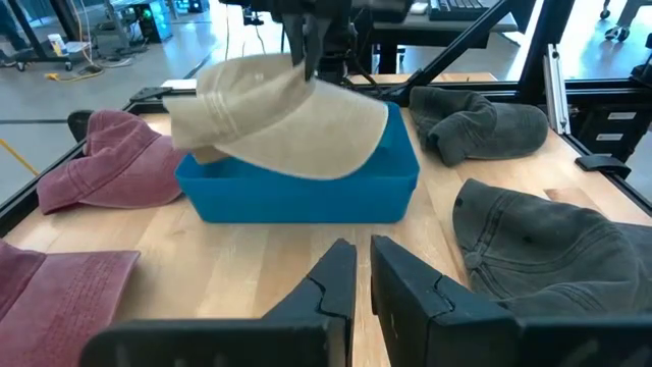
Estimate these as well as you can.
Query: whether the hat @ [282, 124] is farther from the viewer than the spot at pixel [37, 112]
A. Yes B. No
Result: B
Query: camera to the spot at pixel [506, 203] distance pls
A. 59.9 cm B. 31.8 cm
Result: B
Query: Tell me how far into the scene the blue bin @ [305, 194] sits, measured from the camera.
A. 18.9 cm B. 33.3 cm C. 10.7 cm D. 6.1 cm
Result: B
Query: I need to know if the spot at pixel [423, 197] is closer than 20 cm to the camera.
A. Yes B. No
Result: B
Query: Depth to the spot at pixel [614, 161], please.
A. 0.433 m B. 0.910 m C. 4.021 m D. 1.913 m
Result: A
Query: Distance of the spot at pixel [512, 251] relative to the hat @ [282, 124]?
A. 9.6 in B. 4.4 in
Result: A
